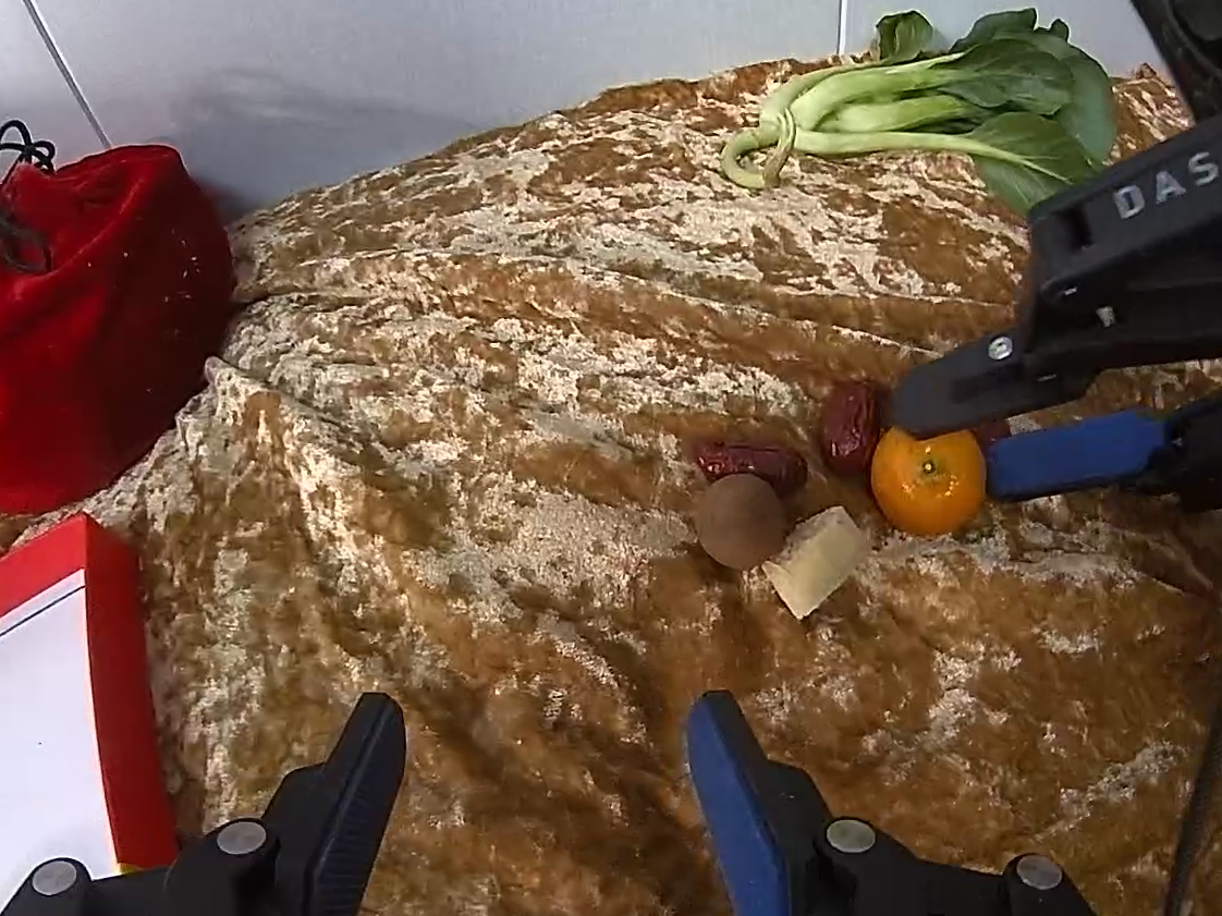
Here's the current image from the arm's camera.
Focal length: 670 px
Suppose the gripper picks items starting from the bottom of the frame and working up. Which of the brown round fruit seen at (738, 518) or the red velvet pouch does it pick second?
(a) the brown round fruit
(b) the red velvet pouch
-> b
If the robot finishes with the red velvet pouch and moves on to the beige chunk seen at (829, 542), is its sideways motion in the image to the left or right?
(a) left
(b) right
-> b
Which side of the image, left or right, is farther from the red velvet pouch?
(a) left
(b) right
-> b
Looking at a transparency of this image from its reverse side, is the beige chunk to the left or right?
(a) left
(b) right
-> a
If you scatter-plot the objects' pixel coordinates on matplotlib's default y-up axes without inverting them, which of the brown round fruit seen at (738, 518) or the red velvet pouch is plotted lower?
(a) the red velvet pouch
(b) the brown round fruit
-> a
